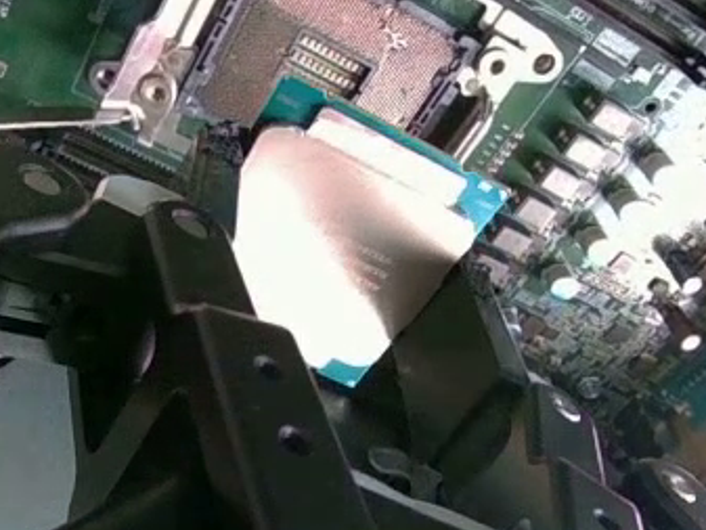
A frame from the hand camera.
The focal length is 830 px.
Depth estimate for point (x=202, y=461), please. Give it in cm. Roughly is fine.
8
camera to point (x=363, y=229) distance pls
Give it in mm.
147
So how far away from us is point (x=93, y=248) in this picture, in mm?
105
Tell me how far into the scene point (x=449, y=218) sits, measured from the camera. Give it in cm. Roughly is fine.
15
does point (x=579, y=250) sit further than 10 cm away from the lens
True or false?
True
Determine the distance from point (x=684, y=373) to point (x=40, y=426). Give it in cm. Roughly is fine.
20
